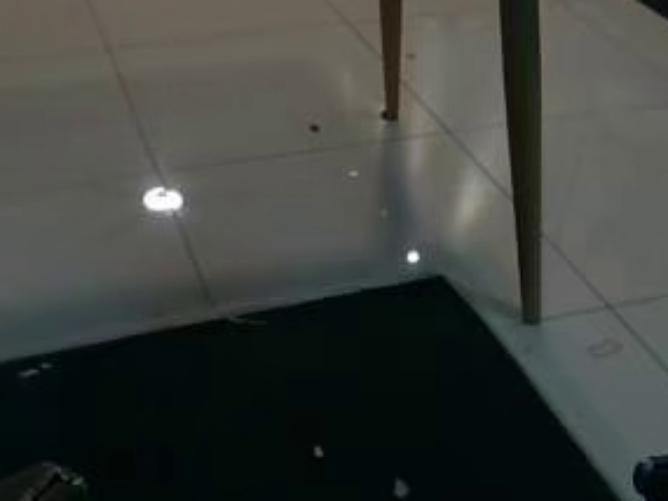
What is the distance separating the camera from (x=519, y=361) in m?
1.273

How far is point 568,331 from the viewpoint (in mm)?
1335

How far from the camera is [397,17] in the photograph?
5.514 ft

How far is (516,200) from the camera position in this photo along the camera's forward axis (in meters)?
1.261

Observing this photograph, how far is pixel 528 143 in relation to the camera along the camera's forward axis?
4.012 ft

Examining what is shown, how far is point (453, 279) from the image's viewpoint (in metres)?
1.426

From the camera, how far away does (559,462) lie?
3.684ft

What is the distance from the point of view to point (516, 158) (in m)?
1.236
